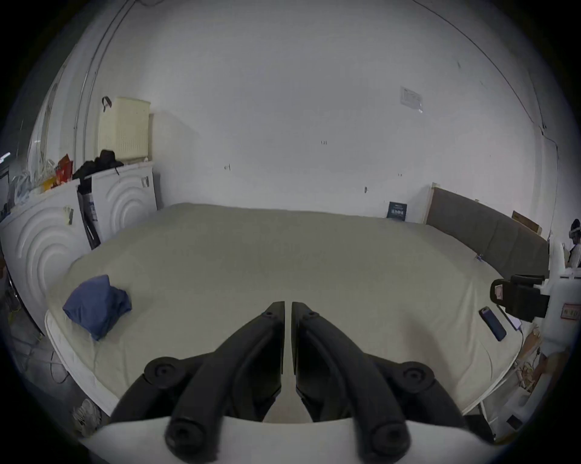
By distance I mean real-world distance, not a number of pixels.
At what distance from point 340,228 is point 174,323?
821 millimetres

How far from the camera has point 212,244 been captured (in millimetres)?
610

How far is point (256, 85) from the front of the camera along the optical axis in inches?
32.99

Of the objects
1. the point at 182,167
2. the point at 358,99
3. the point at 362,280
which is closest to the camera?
the point at 362,280

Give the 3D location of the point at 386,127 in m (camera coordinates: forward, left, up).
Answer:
(0.929, -0.672, 0.740)

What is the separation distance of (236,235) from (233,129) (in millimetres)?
759

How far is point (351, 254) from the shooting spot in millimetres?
621

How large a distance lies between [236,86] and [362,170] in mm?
1038

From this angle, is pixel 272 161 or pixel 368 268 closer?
pixel 368 268

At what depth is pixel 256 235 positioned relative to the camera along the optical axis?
2.372 ft

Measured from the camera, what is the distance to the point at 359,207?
3.818 ft

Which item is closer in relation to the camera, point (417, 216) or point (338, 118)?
point (338, 118)

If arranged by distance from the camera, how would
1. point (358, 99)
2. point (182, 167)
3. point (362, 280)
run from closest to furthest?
point (362, 280)
point (358, 99)
point (182, 167)

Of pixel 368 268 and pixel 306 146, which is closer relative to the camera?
pixel 368 268

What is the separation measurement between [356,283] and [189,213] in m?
0.986

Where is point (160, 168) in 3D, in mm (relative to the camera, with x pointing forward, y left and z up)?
(1048, 1039, 518)

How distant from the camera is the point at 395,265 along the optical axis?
1.816ft

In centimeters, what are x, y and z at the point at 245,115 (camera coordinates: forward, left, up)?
(92.8, 29.6, 77.2)

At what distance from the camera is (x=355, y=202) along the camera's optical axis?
3.781 feet

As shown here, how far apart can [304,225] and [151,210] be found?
3.651 ft

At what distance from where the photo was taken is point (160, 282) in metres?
0.381

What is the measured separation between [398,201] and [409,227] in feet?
0.914

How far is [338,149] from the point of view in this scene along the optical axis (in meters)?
1.014
